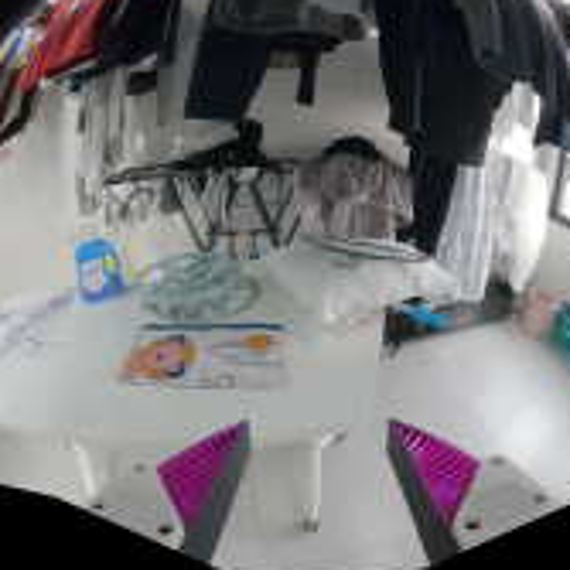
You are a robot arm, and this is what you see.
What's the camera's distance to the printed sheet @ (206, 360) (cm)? Around 58.2 centimetres
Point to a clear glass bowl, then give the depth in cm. No clear glass bowl in view, so I can't say.
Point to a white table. (349, 394)
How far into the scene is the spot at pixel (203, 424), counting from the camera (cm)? Around 44.0 centimetres
